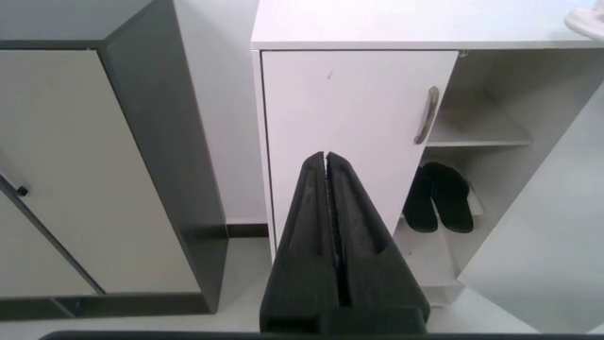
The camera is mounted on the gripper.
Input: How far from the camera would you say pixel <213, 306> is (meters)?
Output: The depth at pixel <213, 306> is 0.75 m.
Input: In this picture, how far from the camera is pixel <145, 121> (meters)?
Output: In this image, the depth of pixel <145, 121> is roughly 0.42 m.
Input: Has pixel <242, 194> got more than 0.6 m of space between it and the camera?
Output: yes
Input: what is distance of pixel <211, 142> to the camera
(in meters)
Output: Pixel <211, 142> is at a depth of 0.71 m.
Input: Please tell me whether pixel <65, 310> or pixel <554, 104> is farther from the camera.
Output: Seen from the camera, of pixel <65, 310> and pixel <554, 104> the further one is pixel <65, 310>.
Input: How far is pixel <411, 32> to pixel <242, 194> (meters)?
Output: Between pixel <411, 32> and pixel <242, 194>, the distance is 0.60 m.
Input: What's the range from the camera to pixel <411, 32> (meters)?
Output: The z-distance from the camera to pixel <411, 32> is 0.35 m.
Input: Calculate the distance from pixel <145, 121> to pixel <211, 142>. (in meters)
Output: Pixel <145, 121> and pixel <211, 142> sit about 0.30 m from each other.
